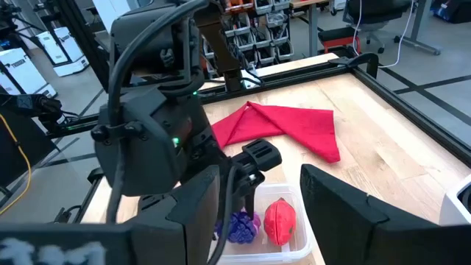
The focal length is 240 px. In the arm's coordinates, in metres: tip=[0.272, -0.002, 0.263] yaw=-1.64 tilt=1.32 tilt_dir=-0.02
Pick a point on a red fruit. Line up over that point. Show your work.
Red fruit: at (280, 213)
Spot straight below the gripper: below the image
Error right in the image ≈ 0.008 m
Error up in the image ≈ 0.137 m
Image right, in the arm's axes = (cos(yaw), sin(yaw)) = (cos(-1.64), sin(-1.64)) = (-0.069, -0.998)
Image up, in the arm's axes = (-sin(yaw), cos(yaw)) = (0.998, -0.069)
Move = error right × image right + error up × image up = 0.008 × (-0.069, -0.998) + 0.137 × (0.998, -0.069) = (0.136, -0.017) m
Goal = tip + move = (0.272, -0.002) + (0.136, -0.017) = (0.408, -0.019) m
Distance to move = √(0.136² + (-0.017)²) = 0.137 m
Lined up before moving (within 0.02 m)? 0.137 ≥ 0.02, so no
